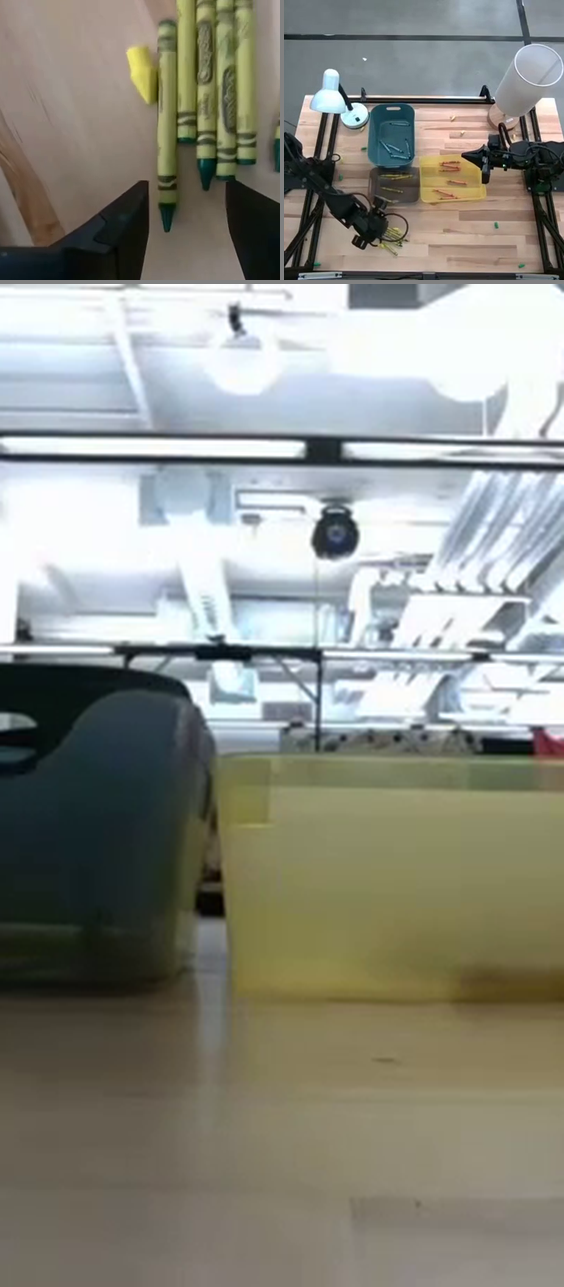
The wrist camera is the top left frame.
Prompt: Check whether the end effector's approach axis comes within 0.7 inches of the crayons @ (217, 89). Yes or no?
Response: No

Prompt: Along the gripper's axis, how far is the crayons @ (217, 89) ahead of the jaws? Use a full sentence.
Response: Along the tool axis, the crayons @ (217, 89) sit beyond the tool tip by 0.8 inches.

